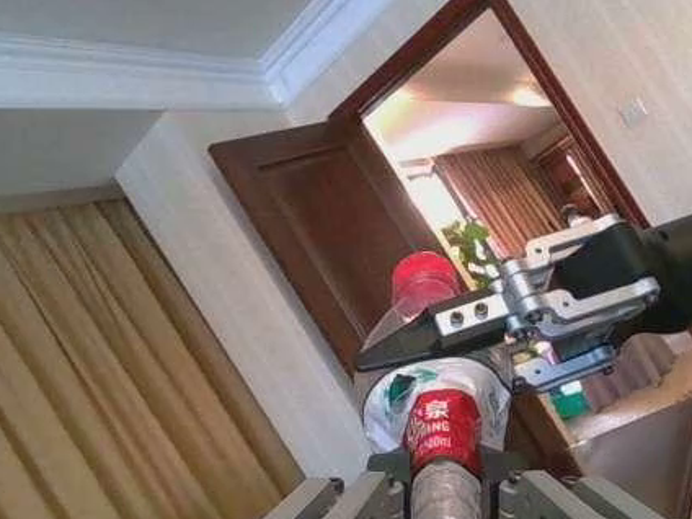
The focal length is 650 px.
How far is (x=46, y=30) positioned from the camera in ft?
7.306

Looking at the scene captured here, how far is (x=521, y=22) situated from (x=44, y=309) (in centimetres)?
219.0

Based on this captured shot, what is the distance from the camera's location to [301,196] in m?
2.547

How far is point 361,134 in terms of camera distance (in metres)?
2.965

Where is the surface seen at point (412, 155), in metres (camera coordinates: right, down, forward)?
(0.321, -0.492, 3.116)

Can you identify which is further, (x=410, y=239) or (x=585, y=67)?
(x=410, y=239)

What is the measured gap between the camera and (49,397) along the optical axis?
2523 mm

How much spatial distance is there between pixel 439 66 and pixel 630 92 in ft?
2.718

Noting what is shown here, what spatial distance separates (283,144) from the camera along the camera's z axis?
103.35 inches

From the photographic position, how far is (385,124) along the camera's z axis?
3.011 m

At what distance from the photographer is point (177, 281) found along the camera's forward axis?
3188 mm

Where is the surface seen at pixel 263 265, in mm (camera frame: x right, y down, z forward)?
(-302, 25, 2447)

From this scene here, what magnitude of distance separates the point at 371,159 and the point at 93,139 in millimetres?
1119

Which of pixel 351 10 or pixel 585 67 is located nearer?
pixel 585 67

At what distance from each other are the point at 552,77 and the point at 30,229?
2227 millimetres

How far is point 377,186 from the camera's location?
2.841 meters
